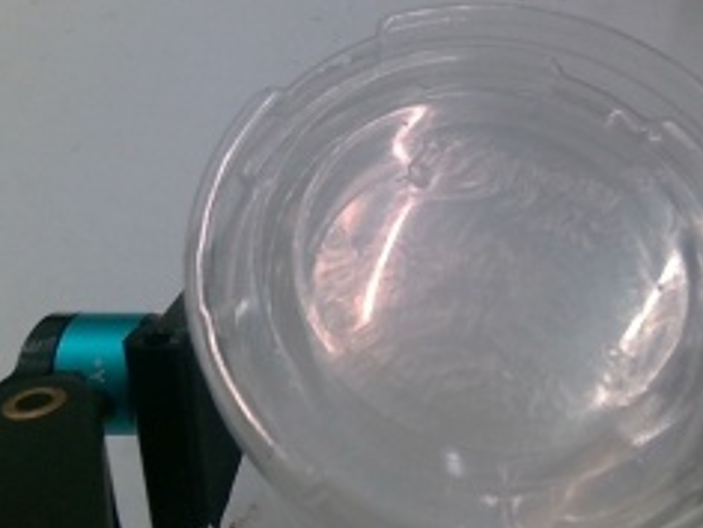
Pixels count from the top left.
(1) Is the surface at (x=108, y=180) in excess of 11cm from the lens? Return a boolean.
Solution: true
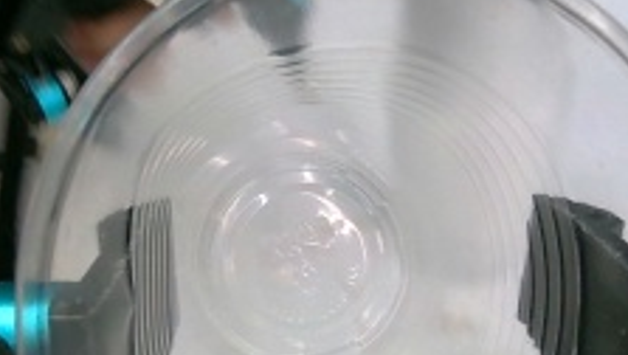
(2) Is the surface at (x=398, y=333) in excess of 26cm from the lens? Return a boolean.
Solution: false
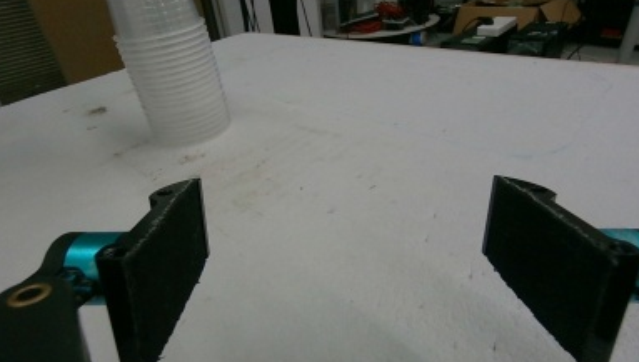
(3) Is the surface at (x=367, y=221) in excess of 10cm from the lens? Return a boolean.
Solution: true
